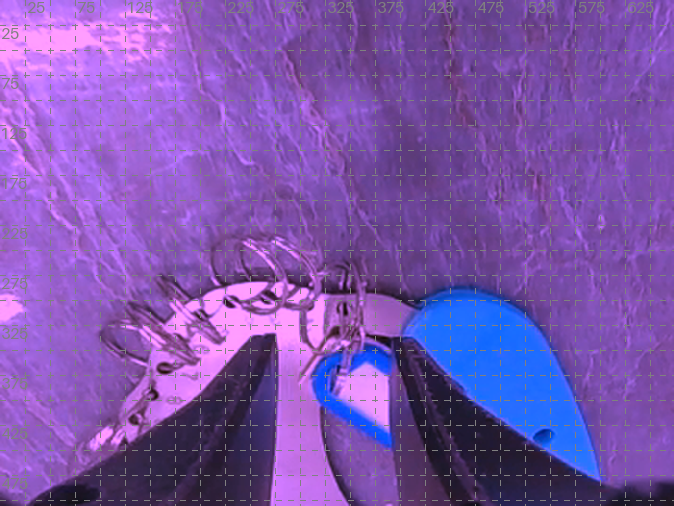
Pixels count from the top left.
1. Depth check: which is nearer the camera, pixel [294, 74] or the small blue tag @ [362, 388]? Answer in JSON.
{"answer": "pixel [294, 74]"}
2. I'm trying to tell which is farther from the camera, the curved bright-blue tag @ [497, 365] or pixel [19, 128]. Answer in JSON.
{"answer": "curved bright-blue tag @ [497, 365]"}
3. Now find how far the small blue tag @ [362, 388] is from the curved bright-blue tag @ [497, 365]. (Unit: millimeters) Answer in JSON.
{"answer_mm": 37}
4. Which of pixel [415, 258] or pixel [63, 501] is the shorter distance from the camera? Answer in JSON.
{"answer": "pixel [63, 501]"}
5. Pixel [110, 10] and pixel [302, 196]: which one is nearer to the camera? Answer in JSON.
{"answer": "pixel [110, 10]"}
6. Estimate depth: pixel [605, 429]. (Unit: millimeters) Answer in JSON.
{"answer_mm": 219}
